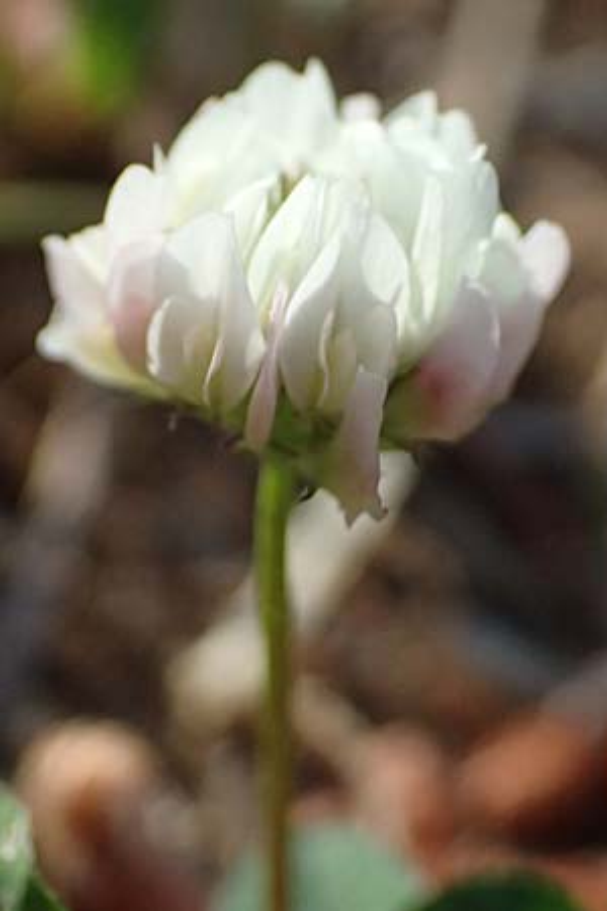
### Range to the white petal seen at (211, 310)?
13.3 centimetres.

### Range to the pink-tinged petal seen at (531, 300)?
13.7 centimetres.

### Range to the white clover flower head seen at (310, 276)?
13.2 centimetres.

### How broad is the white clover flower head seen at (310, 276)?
1.8 centimetres.

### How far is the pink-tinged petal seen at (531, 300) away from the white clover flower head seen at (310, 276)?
0.9 centimetres.

